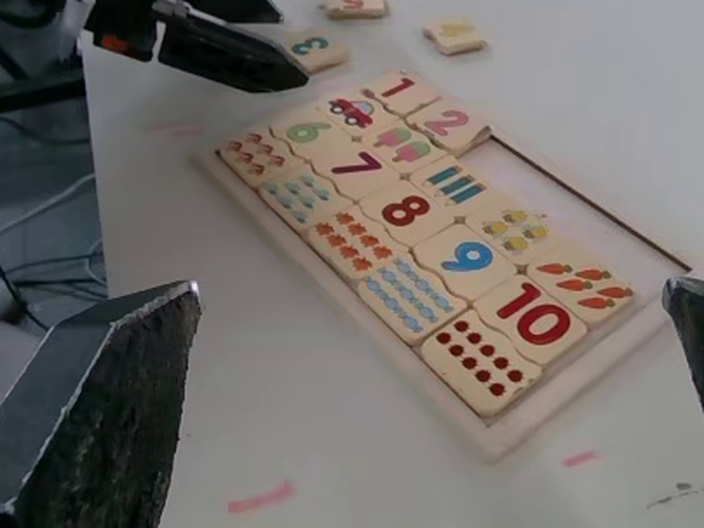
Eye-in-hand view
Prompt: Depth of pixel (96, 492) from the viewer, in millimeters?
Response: 67

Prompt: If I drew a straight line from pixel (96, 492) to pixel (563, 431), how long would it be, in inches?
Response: 7.1

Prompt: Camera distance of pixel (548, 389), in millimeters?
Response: 228

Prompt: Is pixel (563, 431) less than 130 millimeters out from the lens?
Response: no

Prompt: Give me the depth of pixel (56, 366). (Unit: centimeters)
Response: 6.9

